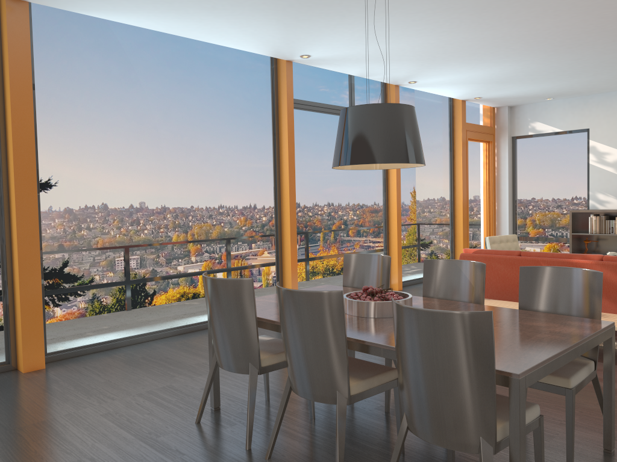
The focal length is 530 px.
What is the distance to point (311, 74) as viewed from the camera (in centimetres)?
713

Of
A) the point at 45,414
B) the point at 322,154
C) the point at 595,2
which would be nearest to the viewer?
the point at 45,414

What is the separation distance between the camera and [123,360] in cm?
486

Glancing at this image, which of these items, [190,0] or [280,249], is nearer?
[190,0]

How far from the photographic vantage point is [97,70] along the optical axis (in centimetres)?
513

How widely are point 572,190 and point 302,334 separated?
8550 mm

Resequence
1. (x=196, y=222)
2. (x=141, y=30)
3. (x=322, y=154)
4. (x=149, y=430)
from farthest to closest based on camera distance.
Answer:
(x=322, y=154), (x=196, y=222), (x=141, y=30), (x=149, y=430)

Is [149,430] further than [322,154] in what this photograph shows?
No

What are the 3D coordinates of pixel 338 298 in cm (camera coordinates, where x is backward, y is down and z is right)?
(-258, 35, 14)

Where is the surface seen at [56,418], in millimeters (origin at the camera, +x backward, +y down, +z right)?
(-3534, 1276, -1664)

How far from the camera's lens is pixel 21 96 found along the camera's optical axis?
4.49m

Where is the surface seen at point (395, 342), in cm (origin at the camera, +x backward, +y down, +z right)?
(-233, 51, 38)

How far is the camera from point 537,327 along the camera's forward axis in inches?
110

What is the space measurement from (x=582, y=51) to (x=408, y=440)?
5.49 meters

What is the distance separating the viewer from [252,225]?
648cm

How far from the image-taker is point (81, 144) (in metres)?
5.04

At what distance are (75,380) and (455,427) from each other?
10.9ft

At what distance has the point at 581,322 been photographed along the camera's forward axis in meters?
2.90

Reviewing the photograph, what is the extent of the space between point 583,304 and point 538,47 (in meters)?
4.17

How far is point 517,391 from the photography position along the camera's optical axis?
208cm

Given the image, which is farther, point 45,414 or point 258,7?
point 258,7

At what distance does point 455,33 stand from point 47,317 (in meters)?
4.93

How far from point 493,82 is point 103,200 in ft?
19.3
